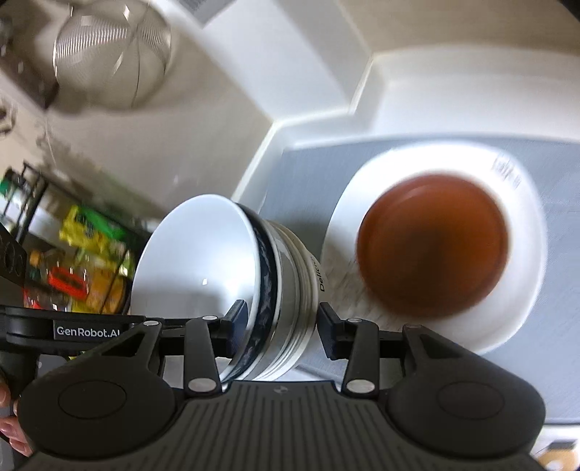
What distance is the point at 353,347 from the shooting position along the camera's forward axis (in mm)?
77

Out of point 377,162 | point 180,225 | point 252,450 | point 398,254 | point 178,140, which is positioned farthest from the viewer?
point 178,140

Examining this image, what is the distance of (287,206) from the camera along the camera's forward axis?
0.38 m

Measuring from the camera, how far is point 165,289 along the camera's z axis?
185 mm

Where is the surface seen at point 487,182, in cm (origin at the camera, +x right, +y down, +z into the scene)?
(19.7, -5.8, 20.1)

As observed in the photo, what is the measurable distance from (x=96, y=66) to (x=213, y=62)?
18.2cm

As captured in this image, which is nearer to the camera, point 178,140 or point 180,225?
point 180,225

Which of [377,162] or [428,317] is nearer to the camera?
[428,317]

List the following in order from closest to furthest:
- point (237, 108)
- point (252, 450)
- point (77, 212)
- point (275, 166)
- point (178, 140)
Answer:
point (252, 450) < point (178, 140) < point (237, 108) < point (275, 166) < point (77, 212)

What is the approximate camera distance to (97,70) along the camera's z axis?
191 mm

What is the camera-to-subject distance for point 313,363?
10.06 inches

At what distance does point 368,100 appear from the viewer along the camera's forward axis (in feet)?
1.15

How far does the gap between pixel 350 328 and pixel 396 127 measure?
13.26 inches

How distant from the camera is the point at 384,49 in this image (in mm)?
335

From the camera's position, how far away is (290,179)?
39.4 centimetres

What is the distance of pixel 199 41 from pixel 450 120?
0.36 metres

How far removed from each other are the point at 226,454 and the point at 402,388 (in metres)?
0.04

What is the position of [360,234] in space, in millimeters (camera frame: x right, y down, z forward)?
(79, -9, 268)

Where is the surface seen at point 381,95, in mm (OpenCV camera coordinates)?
(163, -243, 376)

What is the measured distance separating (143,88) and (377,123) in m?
0.33

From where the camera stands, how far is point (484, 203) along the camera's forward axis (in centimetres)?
20.0

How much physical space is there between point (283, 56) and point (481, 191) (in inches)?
11.05

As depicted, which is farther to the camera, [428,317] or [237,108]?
[237,108]
